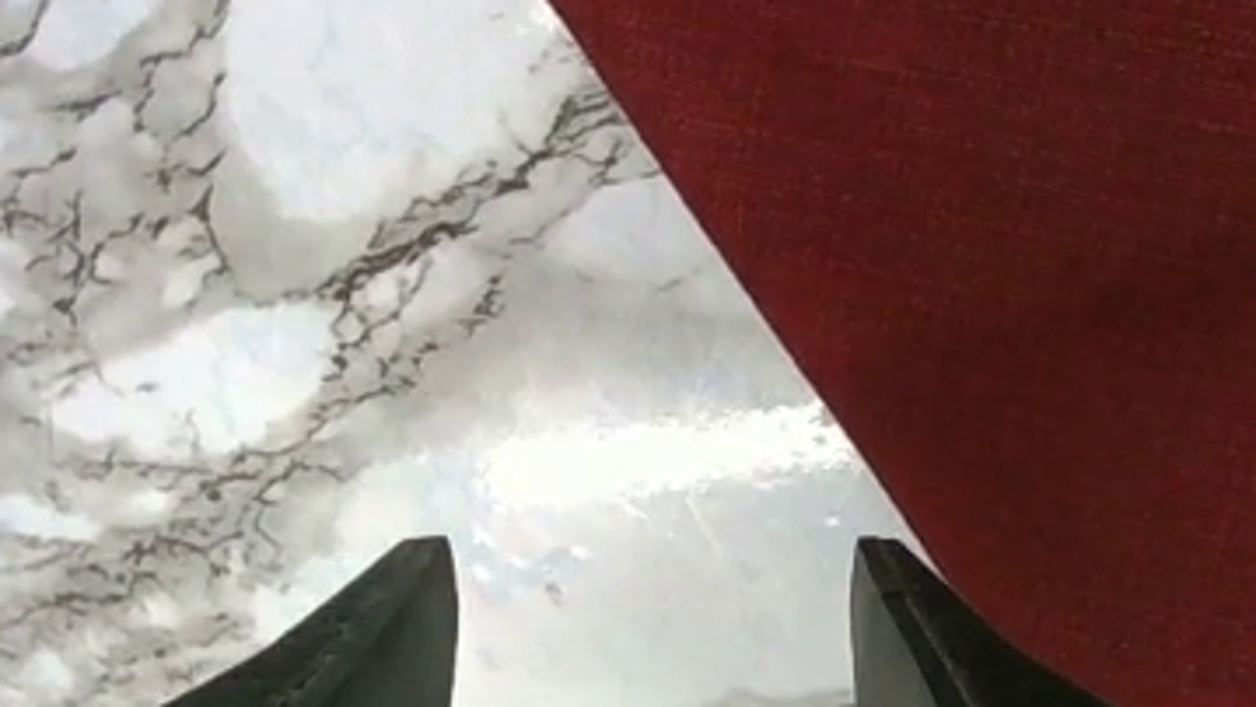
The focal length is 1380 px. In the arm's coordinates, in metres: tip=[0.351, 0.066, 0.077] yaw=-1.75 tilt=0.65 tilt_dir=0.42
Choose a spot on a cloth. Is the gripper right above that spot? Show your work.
Cloth: at (1198, 8)
Spot straight below the gripper: (821, 401)
Offset right in the image ≈ 0.047 m
Offset up in the image ≈ 0.056 m
Image right, in the arm's axes = (cos(yaw), sin(yaw)) = (cos(-1.75), sin(-1.75)) = (-0.178, -0.984)
Image up, in the arm's axes = (-sin(yaw), cos(yaw)) = (0.984, -0.178)
Move = offset right * image right + offset up * image up = 0.047 * (-0.178, -0.984) + 0.056 * (0.984, -0.178) = (0.047, -0.056) m
Goal = tip + move = (0.351, 0.066) + (0.047, -0.056) = (0.398, 0.010) m
Distance to move = sqrt(0.047^2 + (-0.056)^2) = 0.073 m
Lined up (within 0.02 m)? 0.073 >= 0.02, so no
